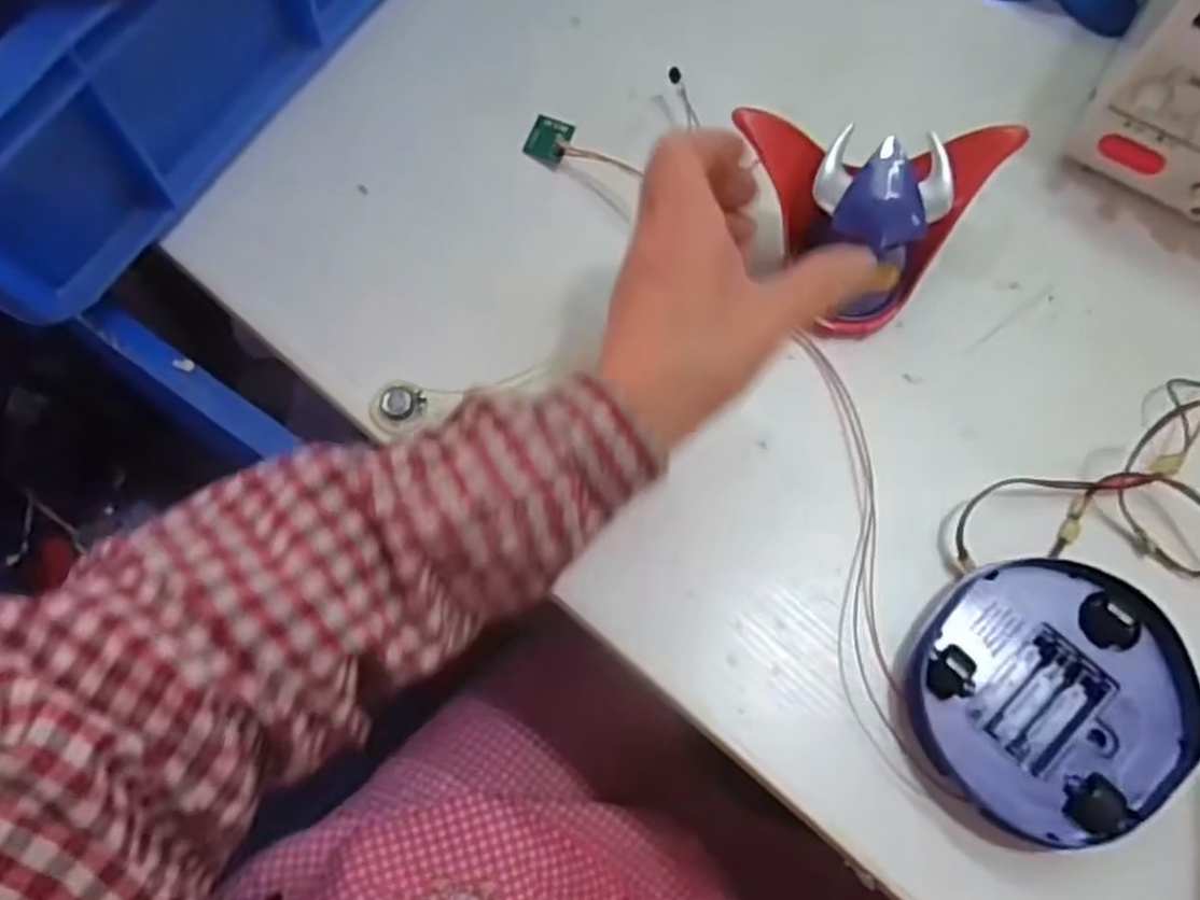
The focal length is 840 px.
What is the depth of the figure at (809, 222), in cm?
40.0
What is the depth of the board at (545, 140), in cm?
45.1
